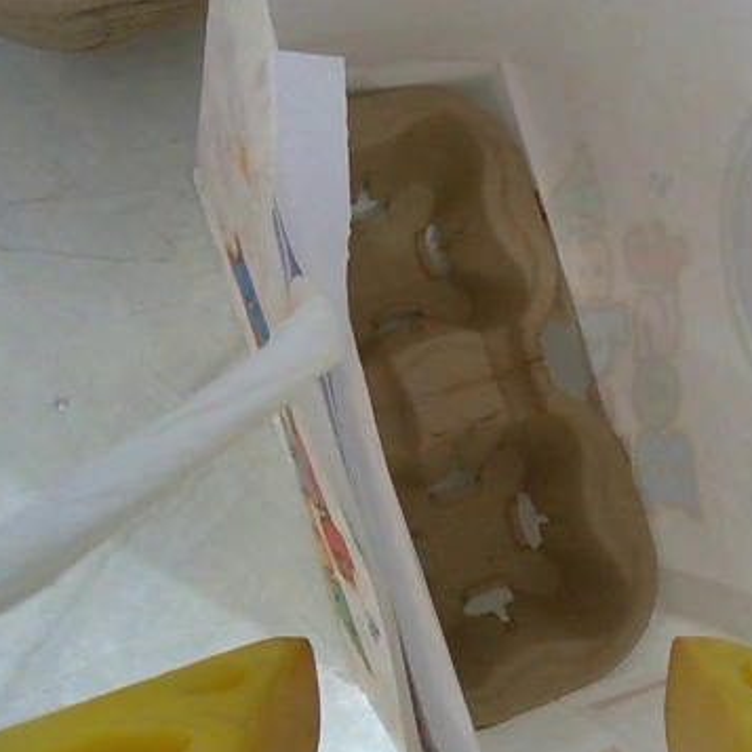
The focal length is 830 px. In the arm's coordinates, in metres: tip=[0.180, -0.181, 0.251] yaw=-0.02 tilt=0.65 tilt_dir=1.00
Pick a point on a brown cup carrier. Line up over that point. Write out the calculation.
Brown cup carrier: at (512, 477)
Spot straight below the gripper: (258, 515)
Gap right in the picture ~ 0.090 m
Gap up in the picture ~ 0.013 m
Picture right, in the arm's axes = (cos(yaw), sin(yaw)) = (cos(-0.02), sin(-0.02)) = (1.000, -0.020)
Picture up, in the arm's axes = (-sin(yaw), cos(yaw)) = (0.020, 1.000)
Move = gap right * picture right + gap up * picture up = 0.090 * (1.000, -0.020) + 0.013 * (0.020, 1.000) = (0.090, 0.011) m
Target = tip + move = (0.180, -0.181) + (0.090, 0.011) = (0.270, -0.170) m
Length of the move = sqrt(0.090**2 + 0.011**2) = 0.091 m
Lined up already (within 0.02 m)? 0.091 >= 0.02, so no
